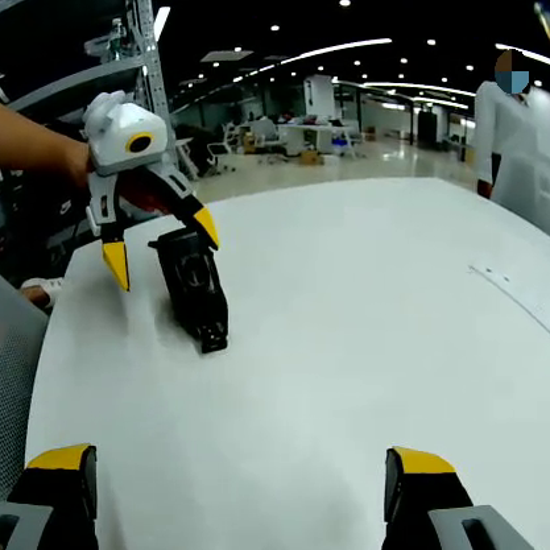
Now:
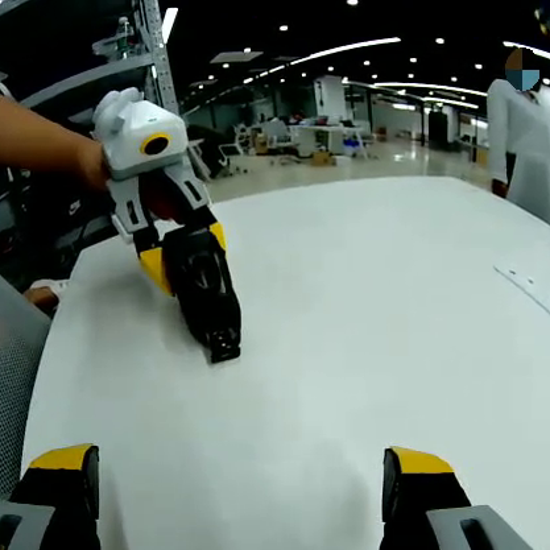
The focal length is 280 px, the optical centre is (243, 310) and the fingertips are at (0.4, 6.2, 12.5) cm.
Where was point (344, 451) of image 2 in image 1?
[328, 448]
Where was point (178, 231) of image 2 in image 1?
[172, 233]
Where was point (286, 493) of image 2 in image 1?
[274, 493]
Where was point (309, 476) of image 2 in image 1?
[294, 476]
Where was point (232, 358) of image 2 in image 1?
[221, 348]
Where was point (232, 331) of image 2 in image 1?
[220, 325]
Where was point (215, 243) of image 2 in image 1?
[206, 244]
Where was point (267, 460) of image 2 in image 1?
[253, 459]
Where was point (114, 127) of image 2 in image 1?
[102, 126]
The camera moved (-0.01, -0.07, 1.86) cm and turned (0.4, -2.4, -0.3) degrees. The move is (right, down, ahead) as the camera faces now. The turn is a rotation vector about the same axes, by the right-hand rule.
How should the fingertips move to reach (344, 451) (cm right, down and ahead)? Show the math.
Same point in image 1: (328, 448)
Lens distortion: too large to triangulate
Estimated depth ≈ 14.4 cm
Right of the camera ≈ 6.1 cm
Down from the camera ≈ 8.4 cm
Offset = (right, down, depth) - fingertips = (6.1, 8.4, 14.4) - (0.4, 6.2, 12.5) = (5.7, 2.2, 1.9) cm
Is that point where the fingertips would close? no
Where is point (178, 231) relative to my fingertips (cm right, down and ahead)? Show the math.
Same point in image 1: (172, 233)
Lens distortion: small
With the camera's turn undone = (172, 233) rotated by (-0.4, 2.4, 0.3) degrees = (185, 235)
Shift in x = 185 - 178 = 7 px, too small to triangulate
Estimated depth ≈ 23.6 cm
Right of the camera ≈ -5.7 cm
Down from the camera ≈ -7.0 cm
Offset = (right, down, depth) - fingertips = (-5.7, -7.0, 23.6) - (0.4, 6.2, 12.5) = (-6.1, -13.2, 11.1) cm
Is that point where the fingertips would close? no
